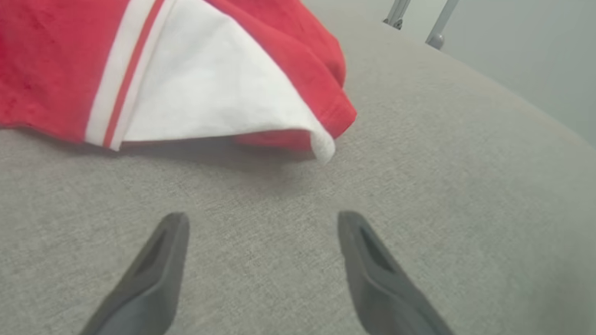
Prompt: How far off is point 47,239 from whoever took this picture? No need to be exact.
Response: 0.13m.

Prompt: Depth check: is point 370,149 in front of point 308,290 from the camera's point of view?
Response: No.

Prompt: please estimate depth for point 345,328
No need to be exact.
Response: 0.16m.

